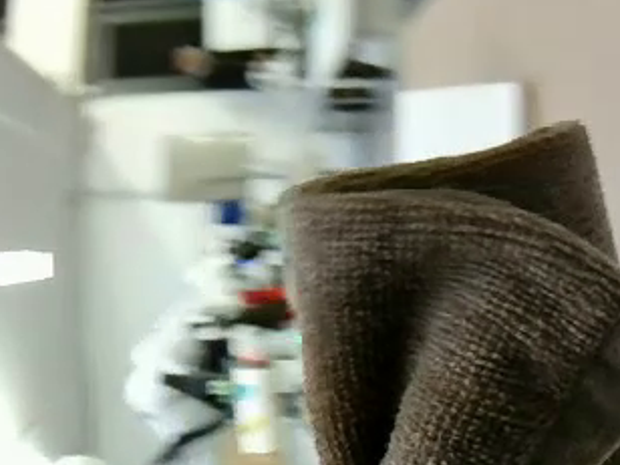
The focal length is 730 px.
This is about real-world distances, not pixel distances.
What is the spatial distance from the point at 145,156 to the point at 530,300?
607.9cm

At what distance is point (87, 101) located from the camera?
594.2cm

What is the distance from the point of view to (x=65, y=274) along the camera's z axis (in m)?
5.535

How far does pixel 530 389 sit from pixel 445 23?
0.796 metres

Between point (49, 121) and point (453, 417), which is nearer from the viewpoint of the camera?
point (453, 417)

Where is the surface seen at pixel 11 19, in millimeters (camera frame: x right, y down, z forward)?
(-2473, -1824, 5627)

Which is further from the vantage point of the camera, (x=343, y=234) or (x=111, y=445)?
(x=111, y=445)

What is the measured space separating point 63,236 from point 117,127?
1.033m

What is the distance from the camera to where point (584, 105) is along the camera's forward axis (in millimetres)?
496

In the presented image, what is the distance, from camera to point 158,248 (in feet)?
19.425

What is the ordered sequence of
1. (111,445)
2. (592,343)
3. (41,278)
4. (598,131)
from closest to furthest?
(592,343), (598,131), (41,278), (111,445)

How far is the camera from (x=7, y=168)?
4.379m

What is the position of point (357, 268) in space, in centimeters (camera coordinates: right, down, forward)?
(0.8, 0.6, 12.1)

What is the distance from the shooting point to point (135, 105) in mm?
5982

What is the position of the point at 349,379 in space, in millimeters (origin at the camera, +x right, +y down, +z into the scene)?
(7, 25, 124)

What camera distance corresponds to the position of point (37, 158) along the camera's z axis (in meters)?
5.019

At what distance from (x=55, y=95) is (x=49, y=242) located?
121.6 cm

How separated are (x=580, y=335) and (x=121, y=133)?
615.2 cm

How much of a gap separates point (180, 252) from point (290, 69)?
1.741 metres

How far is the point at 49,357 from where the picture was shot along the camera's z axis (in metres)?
4.915

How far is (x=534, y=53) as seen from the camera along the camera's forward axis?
58.4 cm

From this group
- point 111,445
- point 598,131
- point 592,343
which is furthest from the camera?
point 111,445

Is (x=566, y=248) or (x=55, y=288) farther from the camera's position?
(x=55, y=288)
